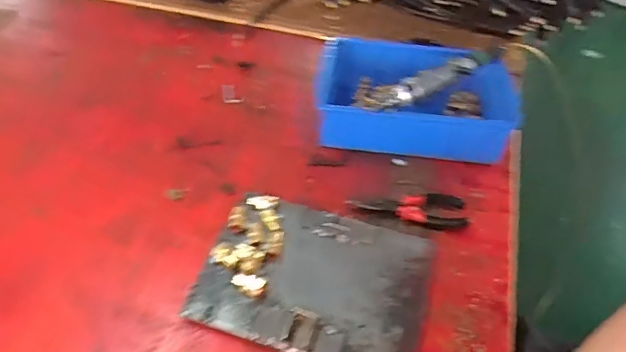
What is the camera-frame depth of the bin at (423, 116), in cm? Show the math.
Opposite edges: (315, 89), (520, 111)
Actual size across the view ≈ 32.7 cm
Size in pixels = √((520 − 315)² + (111 − 89)²) = 206 px
Focal length ≈ 480 px
Depth = focal length × actual size ÷ size in pixels = 480 × 32.7 ÷ 206 = 76.2 cm
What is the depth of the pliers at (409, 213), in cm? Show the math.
Opposite edges: (348, 205), (465, 205)
Actual size across the view ≈ 15.8 cm
Size in pixels = 465 − 348 = 117 px
Depth = focal length × actual size ÷ size in pixels = 480 × 15.8 ÷ 117 = 64.8 cm
